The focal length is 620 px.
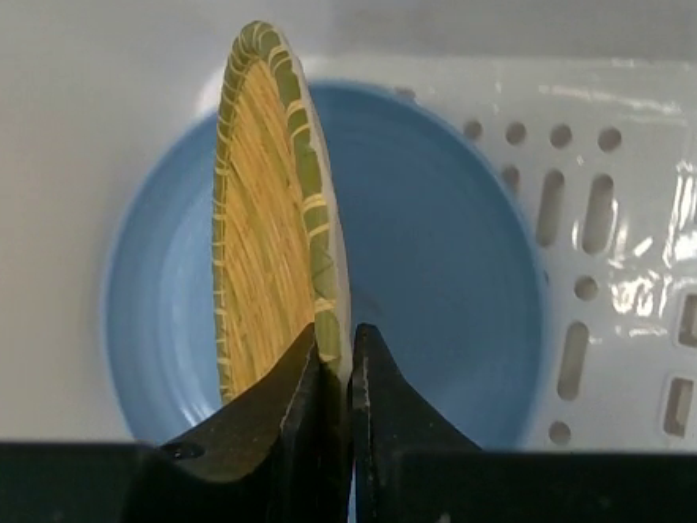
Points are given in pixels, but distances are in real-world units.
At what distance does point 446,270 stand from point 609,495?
0.726 ft

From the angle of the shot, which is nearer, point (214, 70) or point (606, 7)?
point (606, 7)

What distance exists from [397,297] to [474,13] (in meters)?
0.114

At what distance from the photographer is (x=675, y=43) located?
206 mm

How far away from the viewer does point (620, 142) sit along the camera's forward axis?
227 mm

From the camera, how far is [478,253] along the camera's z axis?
0.246 metres

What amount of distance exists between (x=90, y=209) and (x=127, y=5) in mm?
91

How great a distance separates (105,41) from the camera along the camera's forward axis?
271 mm

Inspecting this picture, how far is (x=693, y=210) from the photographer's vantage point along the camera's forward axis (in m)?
0.215

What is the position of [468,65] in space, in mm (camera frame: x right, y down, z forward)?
(50, -82, 258)

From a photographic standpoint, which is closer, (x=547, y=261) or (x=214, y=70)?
(x=547, y=261)

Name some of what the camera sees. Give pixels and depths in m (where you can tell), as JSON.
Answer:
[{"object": "woven plate", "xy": [266, 229]}, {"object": "bin wall", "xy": [21, 73], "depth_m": 0.251}, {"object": "blue plate", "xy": [440, 263], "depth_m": 0.253}]

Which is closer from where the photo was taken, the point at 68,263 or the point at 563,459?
the point at 563,459

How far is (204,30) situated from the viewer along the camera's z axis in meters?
0.289

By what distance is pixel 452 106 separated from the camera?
26.1 cm

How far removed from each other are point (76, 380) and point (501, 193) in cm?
21.2

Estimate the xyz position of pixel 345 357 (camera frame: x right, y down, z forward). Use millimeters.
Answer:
(-1, 18, 113)

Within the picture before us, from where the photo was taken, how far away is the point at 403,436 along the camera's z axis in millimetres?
82
